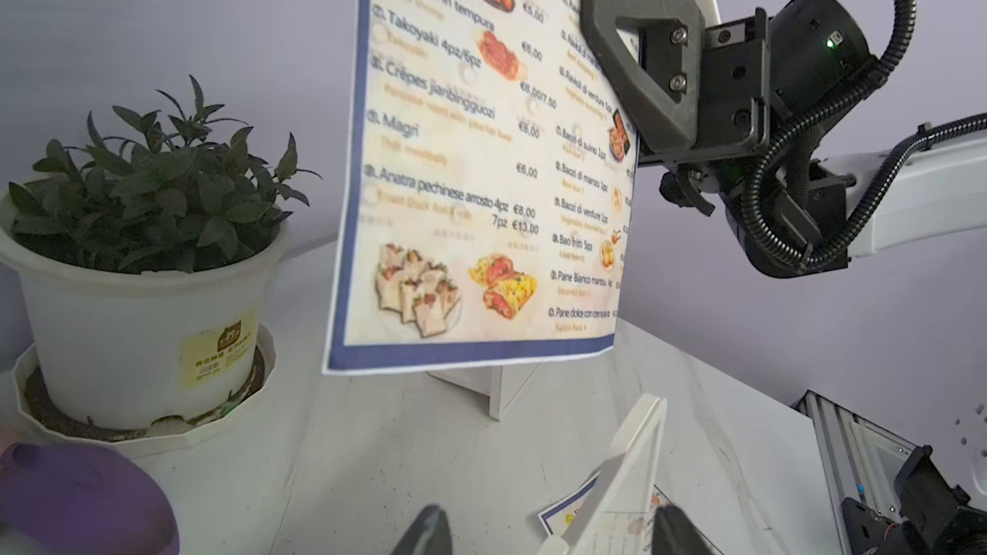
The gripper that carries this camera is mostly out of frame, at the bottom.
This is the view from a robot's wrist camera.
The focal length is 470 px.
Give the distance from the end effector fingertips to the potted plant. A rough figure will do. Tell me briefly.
I'd put it at 35 centimetres.
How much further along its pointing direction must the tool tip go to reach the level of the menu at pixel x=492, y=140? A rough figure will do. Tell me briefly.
Around 8 centimetres to go.
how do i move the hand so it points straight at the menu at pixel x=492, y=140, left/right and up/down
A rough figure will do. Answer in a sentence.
Move 2 centimetres to the left and 6 centimetres up to align with the menu at pixel x=492, y=140.
